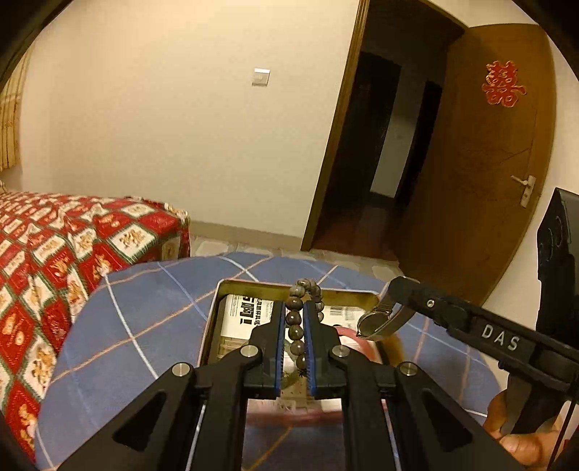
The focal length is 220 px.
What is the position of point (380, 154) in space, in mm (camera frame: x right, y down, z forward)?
(1195, -1284, 2658)

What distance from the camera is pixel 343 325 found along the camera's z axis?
0.894 feet

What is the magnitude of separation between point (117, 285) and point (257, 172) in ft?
3.707

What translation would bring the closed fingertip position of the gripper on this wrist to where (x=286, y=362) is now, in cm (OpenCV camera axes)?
(-0.5, 8.2, 8.0)

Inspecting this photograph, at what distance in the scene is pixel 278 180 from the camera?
1273mm

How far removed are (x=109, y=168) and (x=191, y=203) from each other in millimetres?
718

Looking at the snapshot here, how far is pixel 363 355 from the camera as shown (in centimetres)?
7.3

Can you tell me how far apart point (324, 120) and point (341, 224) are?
1.139m

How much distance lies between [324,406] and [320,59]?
1.384 meters

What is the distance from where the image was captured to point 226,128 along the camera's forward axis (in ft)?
3.545

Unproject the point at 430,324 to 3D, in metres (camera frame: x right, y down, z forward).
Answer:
(0.213, 0.114, 0.282)

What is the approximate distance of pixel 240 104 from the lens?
3.312ft

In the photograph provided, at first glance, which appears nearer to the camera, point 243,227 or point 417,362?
point 417,362

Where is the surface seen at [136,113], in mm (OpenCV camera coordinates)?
(-963, -844, 933)

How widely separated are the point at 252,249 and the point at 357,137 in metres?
2.110

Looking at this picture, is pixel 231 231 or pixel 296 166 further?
pixel 231 231

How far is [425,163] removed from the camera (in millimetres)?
1375

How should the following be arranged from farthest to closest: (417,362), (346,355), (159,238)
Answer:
(159,238)
(417,362)
(346,355)

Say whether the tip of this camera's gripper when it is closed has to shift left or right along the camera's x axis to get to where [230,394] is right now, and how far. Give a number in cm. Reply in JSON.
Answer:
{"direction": "left", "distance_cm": 1.9}

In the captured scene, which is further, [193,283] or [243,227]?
[243,227]

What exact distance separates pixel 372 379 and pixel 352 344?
205 millimetres

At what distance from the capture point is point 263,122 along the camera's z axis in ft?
3.538

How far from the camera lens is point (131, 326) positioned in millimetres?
193

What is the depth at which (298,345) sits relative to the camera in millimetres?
109

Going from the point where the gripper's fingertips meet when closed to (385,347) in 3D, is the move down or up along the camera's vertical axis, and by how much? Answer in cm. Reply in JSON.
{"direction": "down", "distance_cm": 8.1}

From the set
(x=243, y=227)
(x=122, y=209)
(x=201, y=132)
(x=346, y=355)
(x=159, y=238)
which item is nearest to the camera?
(x=346, y=355)

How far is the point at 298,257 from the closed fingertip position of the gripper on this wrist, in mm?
1346
